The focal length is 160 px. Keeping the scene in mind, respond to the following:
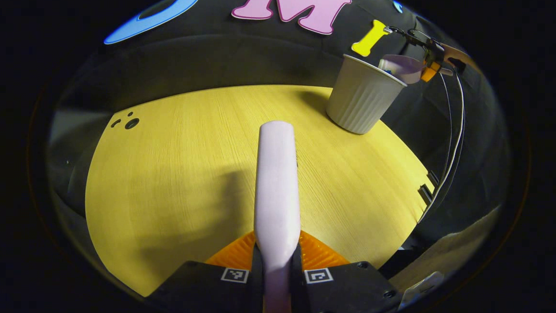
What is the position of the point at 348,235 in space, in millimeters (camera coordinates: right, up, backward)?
(127, -158, -221)

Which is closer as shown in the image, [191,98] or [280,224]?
[280,224]

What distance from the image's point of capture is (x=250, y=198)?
242 mm

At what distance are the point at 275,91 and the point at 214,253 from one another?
55.8cm

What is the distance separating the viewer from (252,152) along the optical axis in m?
0.309

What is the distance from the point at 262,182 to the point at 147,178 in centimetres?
25.9

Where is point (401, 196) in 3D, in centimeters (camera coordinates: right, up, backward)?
(33.3, -11.7, -30.3)

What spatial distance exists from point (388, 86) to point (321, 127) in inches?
9.24

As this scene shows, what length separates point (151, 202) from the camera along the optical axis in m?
0.191

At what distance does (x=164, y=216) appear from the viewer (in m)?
0.184

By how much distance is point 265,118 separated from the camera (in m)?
0.395

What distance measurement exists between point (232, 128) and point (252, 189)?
180 millimetres

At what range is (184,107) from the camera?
0.375 metres

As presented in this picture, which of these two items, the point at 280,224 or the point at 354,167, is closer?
the point at 280,224

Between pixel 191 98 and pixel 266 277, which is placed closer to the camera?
pixel 266 277

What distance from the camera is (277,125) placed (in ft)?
0.505

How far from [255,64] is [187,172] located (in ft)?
1.398

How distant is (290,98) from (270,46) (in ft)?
0.729

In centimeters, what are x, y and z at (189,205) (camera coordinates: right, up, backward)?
(-14.5, -9.0, -21.0)

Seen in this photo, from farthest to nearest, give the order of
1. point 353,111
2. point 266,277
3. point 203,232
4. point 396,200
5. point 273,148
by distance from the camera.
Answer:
point 353,111 > point 396,200 > point 203,232 > point 273,148 > point 266,277

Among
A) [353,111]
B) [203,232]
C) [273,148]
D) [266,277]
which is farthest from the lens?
[353,111]

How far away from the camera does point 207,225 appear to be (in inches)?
7.72

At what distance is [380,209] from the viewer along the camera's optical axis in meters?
0.267
